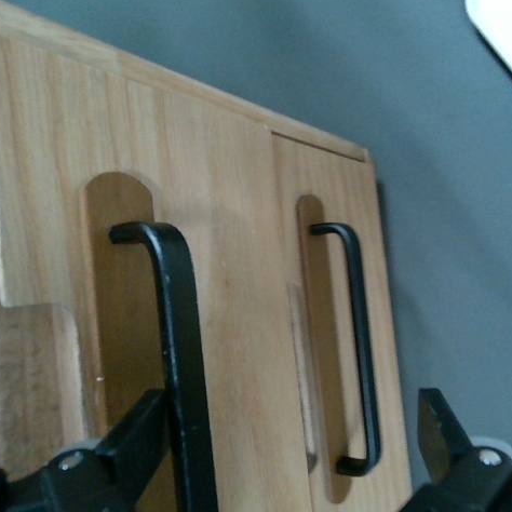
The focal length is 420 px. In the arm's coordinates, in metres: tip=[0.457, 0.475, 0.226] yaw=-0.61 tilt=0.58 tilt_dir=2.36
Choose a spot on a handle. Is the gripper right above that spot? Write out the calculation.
Handle: pixel (349, 466)
Spot straight below the gripper: (458, 303)
Offset right in the picture: about -0.038 m
Offset up in the picture: about -0.091 m
Picture right, in the arm's axes = (cos(yaw), sin(yaw)) = (cos(-0.61), sin(-0.61)) = (0.820, -0.573)
Picture up, in the arm's axes = (-sin(yaw), cos(yaw)) = (0.573, 0.820)
Move = offset right * picture right + offset up * picture up = -0.038 * (0.820, -0.573) + (-0.091) * (0.573, 0.820) = (-0.083, -0.053) m
New position = tip + move = (0.457, 0.475) + (-0.083, -0.053) = (0.374, 0.422) m
Distance to move = sqrt((-0.083)^2 + (-0.053)^2) = 0.098 m
Lined up (within 0.02 m)? 0.098 >= 0.02, so no
